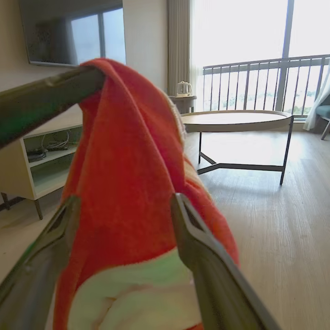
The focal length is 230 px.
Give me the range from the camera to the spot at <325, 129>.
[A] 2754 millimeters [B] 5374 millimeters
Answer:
A
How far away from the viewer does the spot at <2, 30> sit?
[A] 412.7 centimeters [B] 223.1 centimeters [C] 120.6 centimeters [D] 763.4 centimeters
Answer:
C
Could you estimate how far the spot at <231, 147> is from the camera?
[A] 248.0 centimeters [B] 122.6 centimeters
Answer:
A
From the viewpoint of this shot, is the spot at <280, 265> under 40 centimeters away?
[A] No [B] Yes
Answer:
A
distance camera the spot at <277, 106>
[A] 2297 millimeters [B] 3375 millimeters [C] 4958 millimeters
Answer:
B
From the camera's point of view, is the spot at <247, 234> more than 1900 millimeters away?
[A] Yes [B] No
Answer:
B
